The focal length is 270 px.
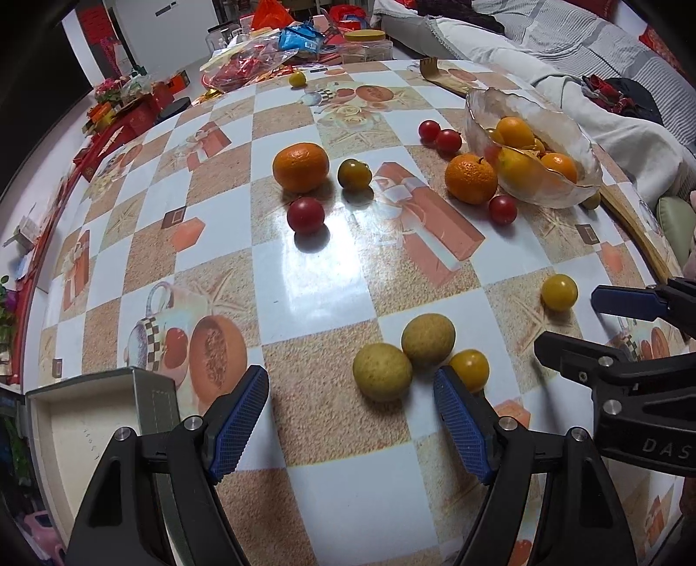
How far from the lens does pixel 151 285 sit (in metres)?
0.162

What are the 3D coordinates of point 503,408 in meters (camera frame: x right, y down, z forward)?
(0.081, 0.058, 0.116)

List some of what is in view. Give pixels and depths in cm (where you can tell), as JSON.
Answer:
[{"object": "dark tomato", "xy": [355, 174], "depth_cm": 16.2}, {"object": "grey open box", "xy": [87, 418]}, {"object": "yellow tomato", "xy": [470, 369], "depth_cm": 10.9}]

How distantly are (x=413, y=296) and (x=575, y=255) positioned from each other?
0.451ft

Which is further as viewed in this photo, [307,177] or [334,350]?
[307,177]

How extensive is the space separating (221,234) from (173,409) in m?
0.122

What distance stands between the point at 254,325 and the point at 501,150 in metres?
0.188

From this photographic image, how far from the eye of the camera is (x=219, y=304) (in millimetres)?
151

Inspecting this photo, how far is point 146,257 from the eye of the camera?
0.568ft

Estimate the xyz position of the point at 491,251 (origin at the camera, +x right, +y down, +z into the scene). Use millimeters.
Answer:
(89, -29, 152)

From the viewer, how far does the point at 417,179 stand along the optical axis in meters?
0.178

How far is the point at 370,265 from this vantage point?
153 mm

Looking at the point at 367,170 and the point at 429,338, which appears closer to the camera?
the point at 429,338

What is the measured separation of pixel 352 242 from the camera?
0.526ft

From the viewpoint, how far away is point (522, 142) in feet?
0.536

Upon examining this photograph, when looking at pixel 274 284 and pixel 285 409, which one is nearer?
pixel 285 409

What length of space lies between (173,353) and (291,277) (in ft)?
0.299

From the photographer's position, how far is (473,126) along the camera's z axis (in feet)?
0.479
